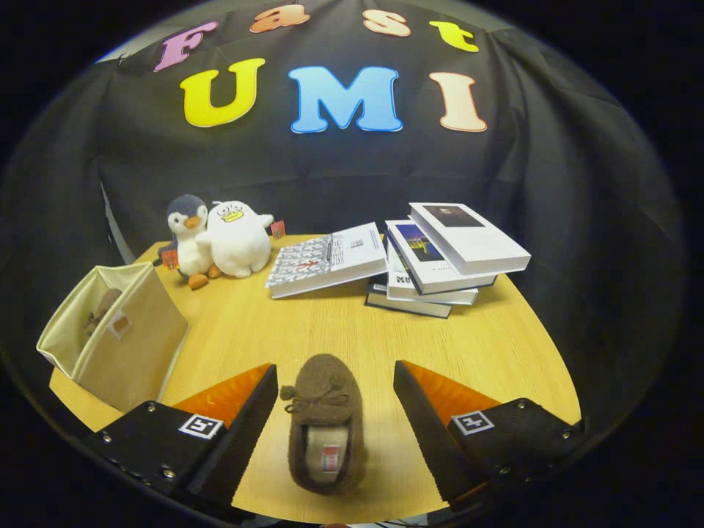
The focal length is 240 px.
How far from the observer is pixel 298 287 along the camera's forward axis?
0.444 metres

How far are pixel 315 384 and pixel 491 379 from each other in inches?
10.58

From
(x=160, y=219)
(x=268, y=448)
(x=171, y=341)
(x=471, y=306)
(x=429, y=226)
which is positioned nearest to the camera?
(x=268, y=448)

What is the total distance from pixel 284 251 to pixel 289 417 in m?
0.418

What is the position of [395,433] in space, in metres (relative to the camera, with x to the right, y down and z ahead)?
(0.063, 0.254, 0.236)

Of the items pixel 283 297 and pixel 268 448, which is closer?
pixel 268 448

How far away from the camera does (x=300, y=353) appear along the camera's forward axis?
1.161 ft

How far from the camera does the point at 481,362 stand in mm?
316

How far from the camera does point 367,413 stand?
10.48 inches

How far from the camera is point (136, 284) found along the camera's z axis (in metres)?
0.249

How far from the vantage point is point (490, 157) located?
26.43 inches

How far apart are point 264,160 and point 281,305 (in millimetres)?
547

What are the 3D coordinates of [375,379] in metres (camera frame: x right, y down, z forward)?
(0.038, 0.192, 0.313)

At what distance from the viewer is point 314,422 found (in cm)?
21.1

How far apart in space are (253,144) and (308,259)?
506 mm

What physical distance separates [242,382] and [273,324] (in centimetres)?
31.2

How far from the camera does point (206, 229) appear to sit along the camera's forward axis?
1.572 ft

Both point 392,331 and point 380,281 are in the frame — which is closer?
point 392,331

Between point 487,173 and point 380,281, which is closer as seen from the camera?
point 380,281

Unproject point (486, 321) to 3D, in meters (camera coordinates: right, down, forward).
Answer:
(0.251, 0.118, 0.384)

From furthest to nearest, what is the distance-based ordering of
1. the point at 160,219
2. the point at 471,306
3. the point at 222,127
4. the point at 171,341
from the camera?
1. the point at 160,219
2. the point at 222,127
3. the point at 471,306
4. the point at 171,341

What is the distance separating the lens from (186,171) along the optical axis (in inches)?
25.17

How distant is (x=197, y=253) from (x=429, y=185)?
729 mm
